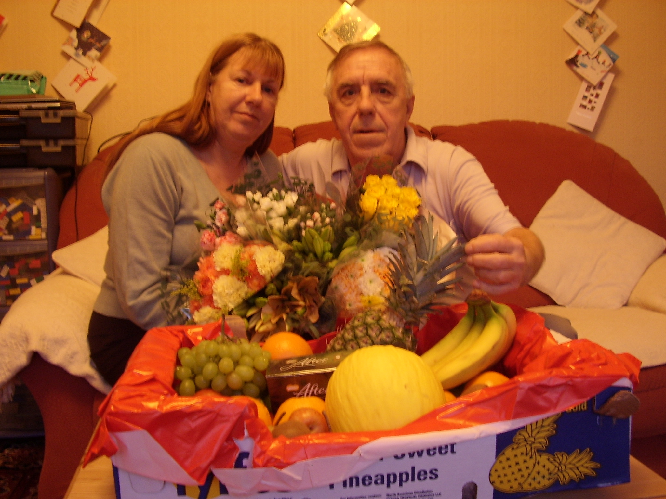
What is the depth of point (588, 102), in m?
2.020
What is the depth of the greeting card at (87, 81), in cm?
190.0
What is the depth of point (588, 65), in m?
2.019
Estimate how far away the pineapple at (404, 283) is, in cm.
90.0
